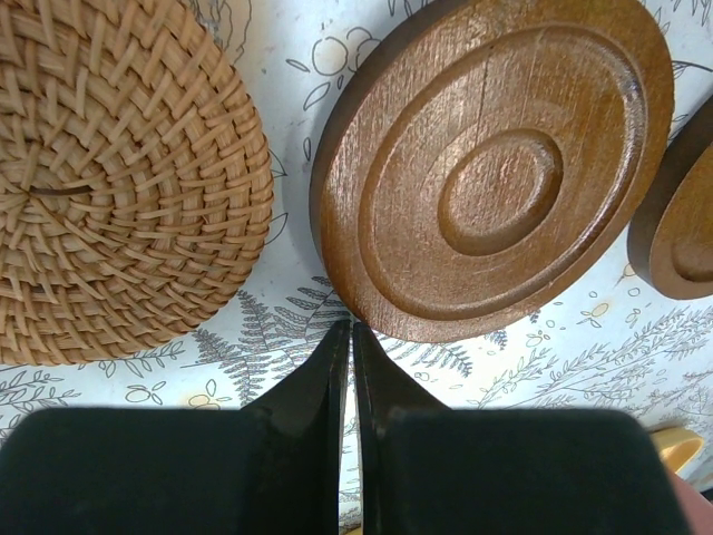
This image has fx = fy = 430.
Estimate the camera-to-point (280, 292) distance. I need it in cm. 13.1 cm
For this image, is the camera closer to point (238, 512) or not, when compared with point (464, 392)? yes
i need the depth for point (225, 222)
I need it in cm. 10.3 cm
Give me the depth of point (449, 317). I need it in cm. 14.6 cm
